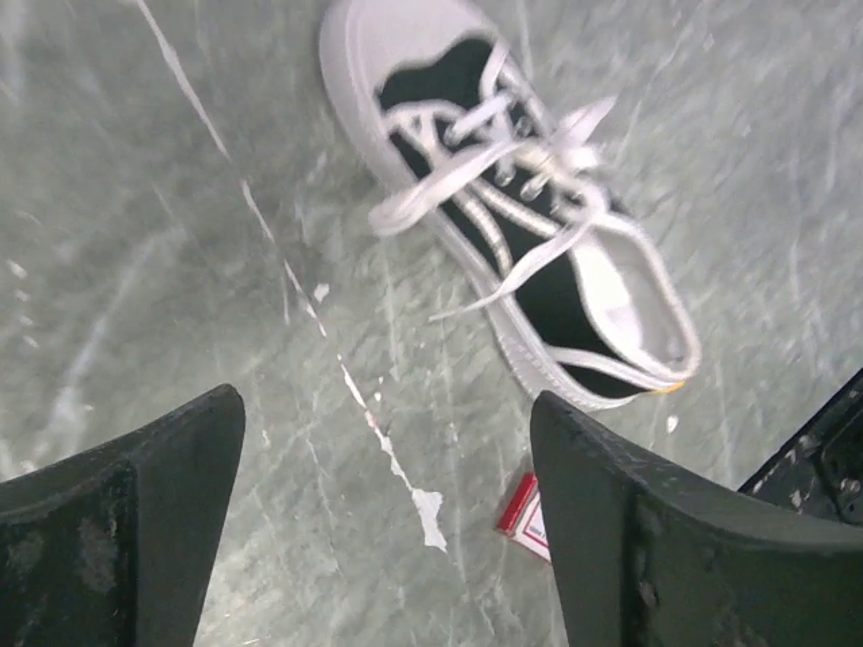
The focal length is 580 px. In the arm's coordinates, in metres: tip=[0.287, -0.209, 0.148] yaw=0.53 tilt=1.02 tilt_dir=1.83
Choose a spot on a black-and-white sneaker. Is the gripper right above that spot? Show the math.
Black-and-white sneaker: at (484, 165)
Going straight down, the gripper lands at: (282, 383)
Offset right in the picture ≈ 0.067 m
Offset up in the picture ≈ 0.092 m
Picture right, in the arm's axes = (cos(yaw), sin(yaw)) = (cos(0.53), sin(0.53)) = (0.863, 0.506)
Picture up, in the arm's axes = (-sin(yaw), cos(yaw)) = (-0.506, 0.863)
Move = offset right × picture right + offset up × picture up = 0.067 × (0.863, 0.506) + 0.092 × (-0.506, 0.863) = (0.011, 0.113) m
New position = tip + move = (0.287, -0.209) + (0.011, 0.113) = (0.298, -0.096) m
Length of the move = √(0.011² + 0.113²) = 0.114 m
Lined up (within 0.02 m)? 0.114 ≥ 0.02, so no
